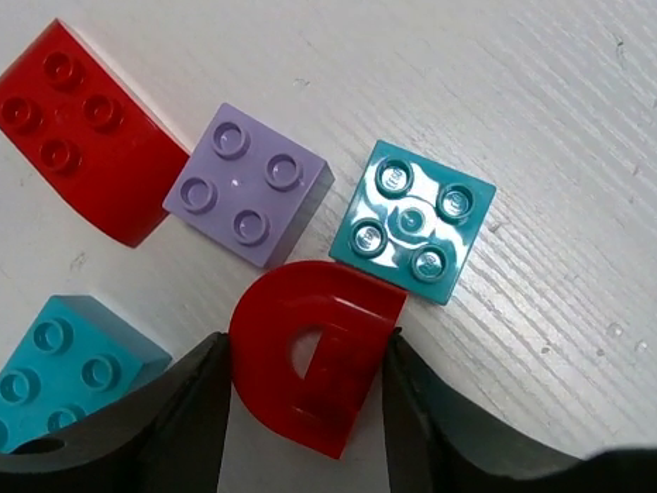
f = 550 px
Operator: What's the depth to the spot at (526, 455)?
Robot: 70 mm
Operator: Is the spot at (564, 354) further away from the camera than the spot at (152, 476)?
Robot: Yes
Operator: What's the straight distance from the spot at (152, 476) over to the spot at (526, 455)?
Robot: 53 mm
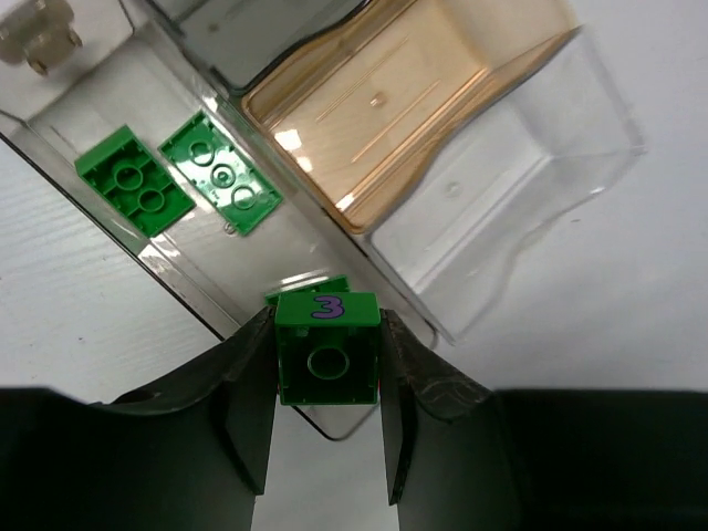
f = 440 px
Operator: What's the depth to the spot at (266, 368)?
Robot: 116 mm
Operator: What's the straight distance from the spot at (424, 288) over to the spot at (266, 368)?
Robot: 183 mm
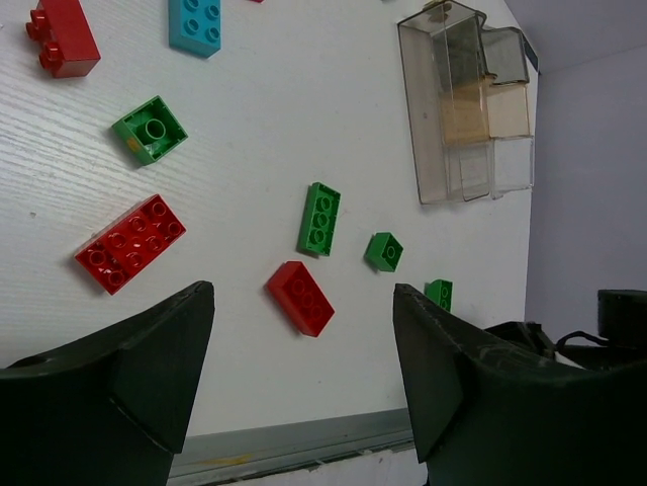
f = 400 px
Operator: What's the depth to the spot at (427, 227)?
Robot: 524 mm
Operator: What's the straight distance from the spot at (427, 227) over to the spot at (105, 213)?
Robot: 391 mm
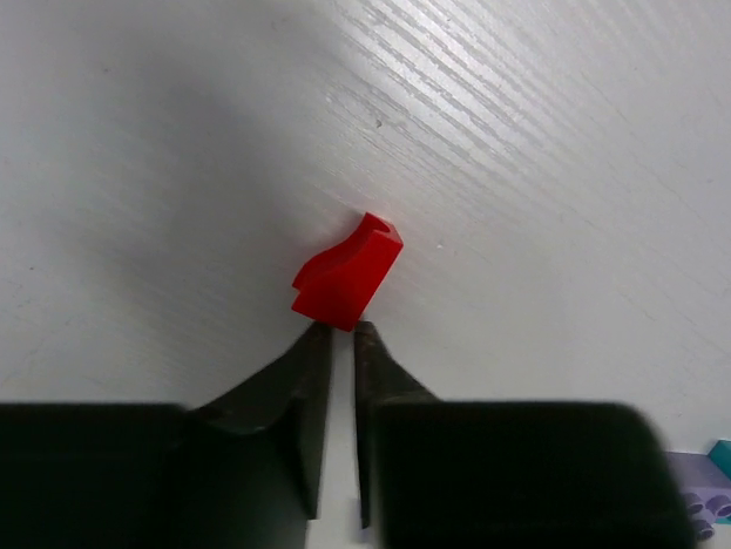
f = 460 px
Operator: What's the depth to the spot at (694, 299)?
Robot: 167 mm
Operator: What's the straight distance from the spot at (187, 232) over to the spot at (391, 20)?
Robot: 79 mm
